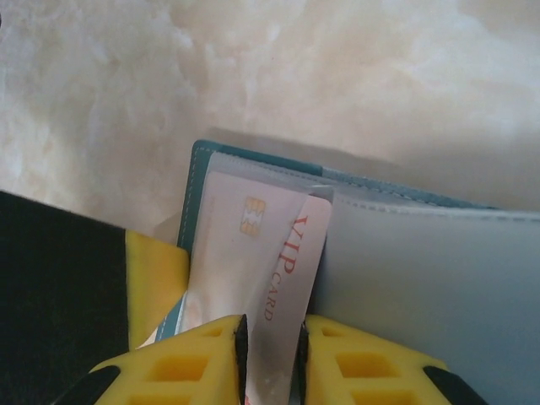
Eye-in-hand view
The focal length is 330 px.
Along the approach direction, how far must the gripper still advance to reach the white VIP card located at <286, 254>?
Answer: About 1.9 centimeters
